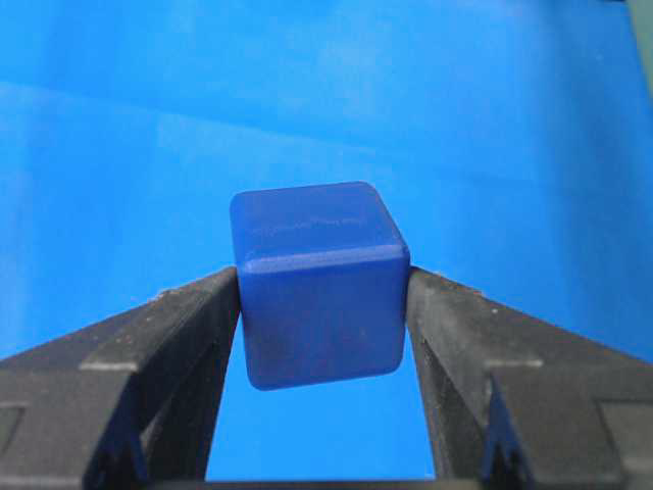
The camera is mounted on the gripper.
(1) In terms of distance to the camera, which is greater: the point at (x=200, y=285) or the point at (x=77, y=368)?
Solution: The point at (x=200, y=285)
(2) how far away is the point at (x=98, y=382) from the camera in this shot
Use centimetres.
Solution: 8.4 cm
(3) Need to know the nearer one: the point at (x=473, y=186) or the point at (x=345, y=355).
Solution: The point at (x=345, y=355)
